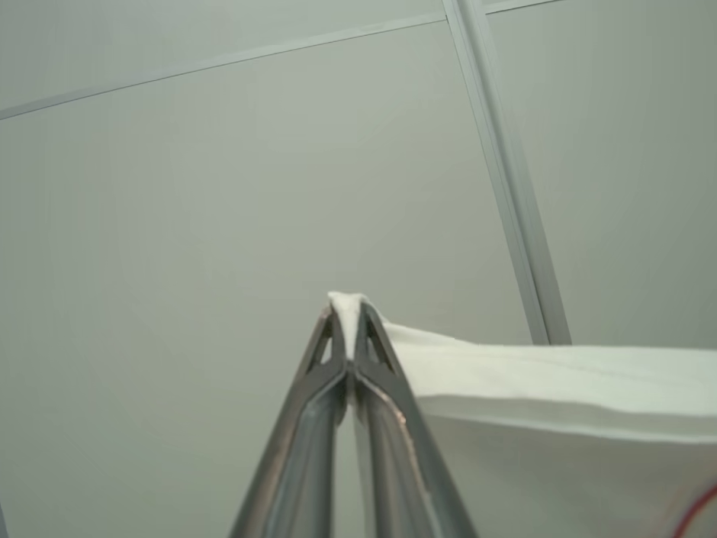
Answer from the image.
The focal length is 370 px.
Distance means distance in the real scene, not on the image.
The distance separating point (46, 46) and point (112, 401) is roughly 51.4 centimeters.
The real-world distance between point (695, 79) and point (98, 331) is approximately 91.2 centimeters.
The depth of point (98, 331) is 47.5 centimeters.
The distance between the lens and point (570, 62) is 52.2 centimeters.
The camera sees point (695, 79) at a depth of 53.7 centimeters.
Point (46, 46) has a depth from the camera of 52.6 centimeters.
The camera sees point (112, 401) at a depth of 47.0 centimeters.
